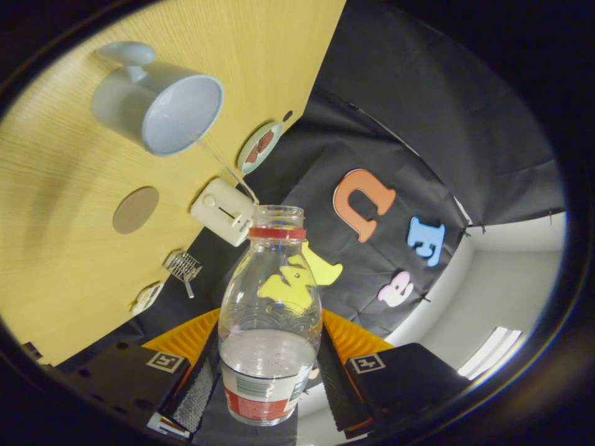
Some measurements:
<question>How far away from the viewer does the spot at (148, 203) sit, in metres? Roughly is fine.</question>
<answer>0.25 m.</answer>
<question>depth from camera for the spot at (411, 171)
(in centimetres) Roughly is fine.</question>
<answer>92 cm.</answer>
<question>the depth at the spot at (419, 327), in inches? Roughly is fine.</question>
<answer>48 in.</answer>
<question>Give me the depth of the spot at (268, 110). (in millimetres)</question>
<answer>389 mm.</answer>
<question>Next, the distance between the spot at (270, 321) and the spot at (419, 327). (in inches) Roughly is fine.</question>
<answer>71 in.</answer>
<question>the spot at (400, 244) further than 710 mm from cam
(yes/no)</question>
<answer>Yes.</answer>
